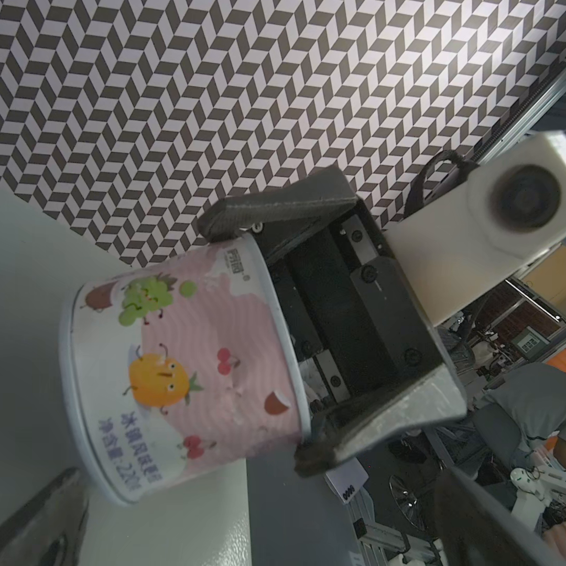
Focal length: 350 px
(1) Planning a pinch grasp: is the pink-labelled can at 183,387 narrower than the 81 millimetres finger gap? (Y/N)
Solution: Y
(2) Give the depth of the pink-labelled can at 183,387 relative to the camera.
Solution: 94 millimetres, roughly.
